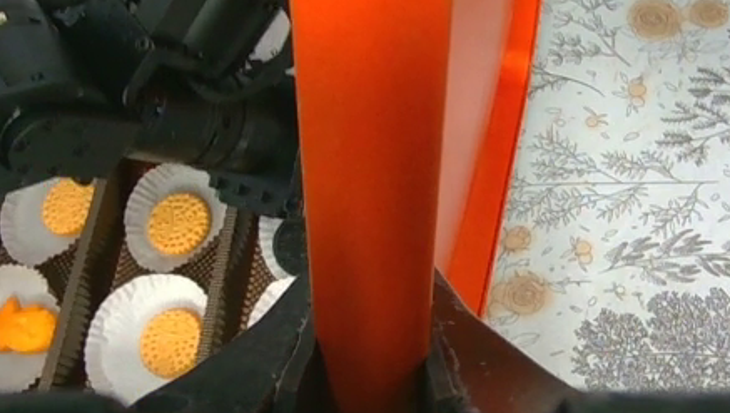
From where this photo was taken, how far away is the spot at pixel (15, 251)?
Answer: Roughly 55.7 centimeters.
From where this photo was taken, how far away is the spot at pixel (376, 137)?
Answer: Roughly 8.0 centimeters.
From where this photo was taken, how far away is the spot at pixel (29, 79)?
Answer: Roughly 28.7 centimeters.
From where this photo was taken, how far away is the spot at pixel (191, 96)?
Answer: Roughly 35.5 centimeters.
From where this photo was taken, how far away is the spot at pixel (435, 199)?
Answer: Roughly 8.6 centimeters.
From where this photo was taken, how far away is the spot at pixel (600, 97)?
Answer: Roughly 53.1 centimeters.
